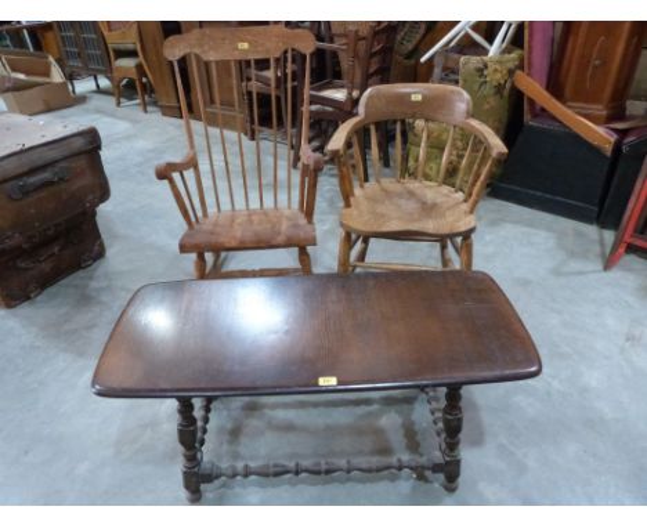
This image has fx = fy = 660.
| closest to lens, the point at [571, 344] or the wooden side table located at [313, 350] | The wooden side table located at [313, 350]. |
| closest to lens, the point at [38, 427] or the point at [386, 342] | The point at [386, 342]. |
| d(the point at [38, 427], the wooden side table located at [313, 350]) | 0.9 m. |
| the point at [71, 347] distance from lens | 2.1 m. |
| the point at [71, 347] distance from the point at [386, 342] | 1.1 m. |
